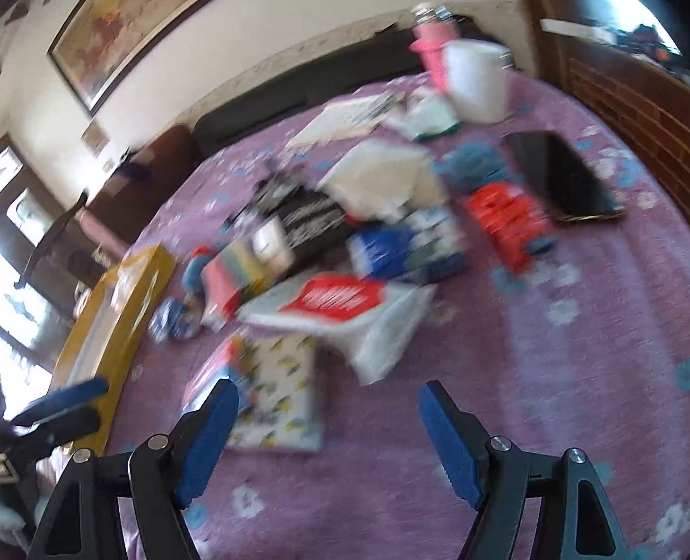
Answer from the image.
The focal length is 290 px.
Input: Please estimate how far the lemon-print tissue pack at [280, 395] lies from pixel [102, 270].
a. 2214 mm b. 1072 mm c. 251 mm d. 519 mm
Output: b. 1072 mm
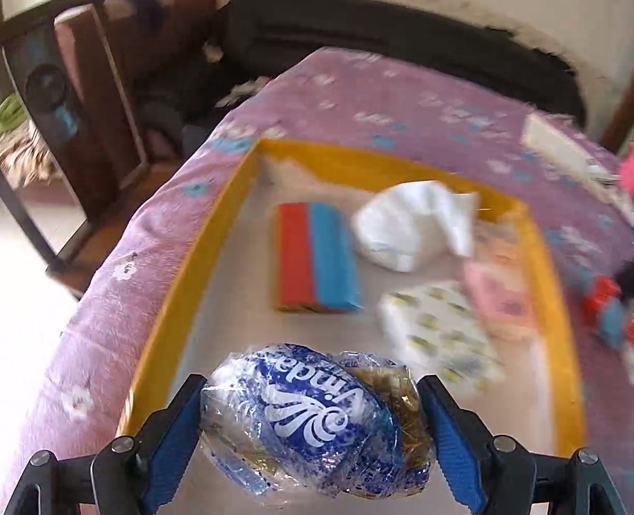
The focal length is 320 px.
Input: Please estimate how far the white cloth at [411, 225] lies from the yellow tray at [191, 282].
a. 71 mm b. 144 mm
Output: b. 144 mm
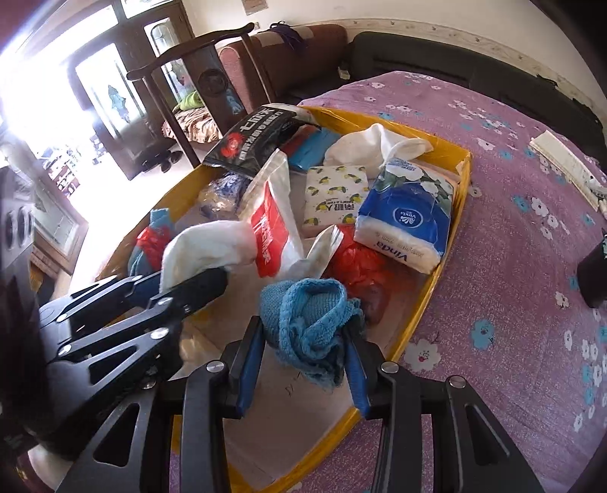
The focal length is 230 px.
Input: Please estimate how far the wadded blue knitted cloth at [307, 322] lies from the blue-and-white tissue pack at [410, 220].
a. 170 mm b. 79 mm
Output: b. 79 mm
